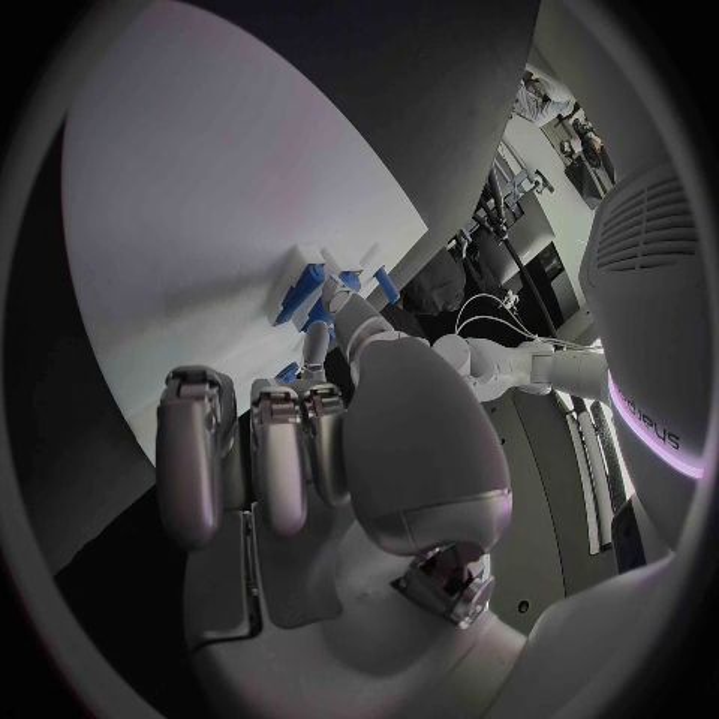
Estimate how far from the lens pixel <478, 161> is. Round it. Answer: Around 20 cm.
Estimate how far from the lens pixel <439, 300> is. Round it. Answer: Around 148 cm.
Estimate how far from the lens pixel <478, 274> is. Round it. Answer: Around 228 cm.
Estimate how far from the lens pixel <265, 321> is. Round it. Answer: Around 16 cm.
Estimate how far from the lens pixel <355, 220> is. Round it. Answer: Around 14 cm.
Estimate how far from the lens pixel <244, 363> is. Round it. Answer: Around 19 cm.
